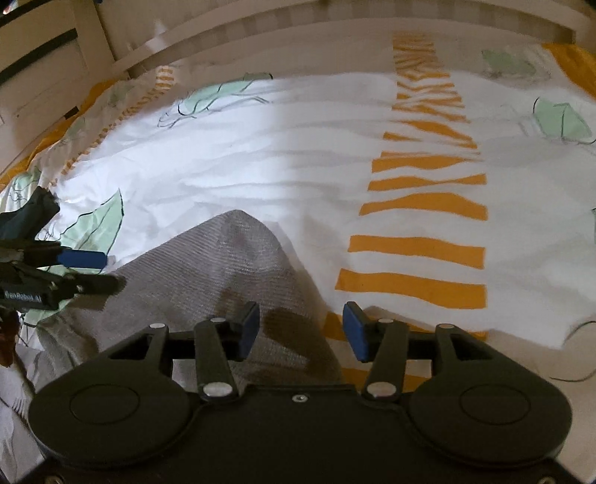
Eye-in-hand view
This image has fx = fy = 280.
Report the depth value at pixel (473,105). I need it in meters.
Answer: Approximately 0.285 meters.
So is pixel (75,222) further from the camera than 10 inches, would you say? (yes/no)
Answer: Yes.
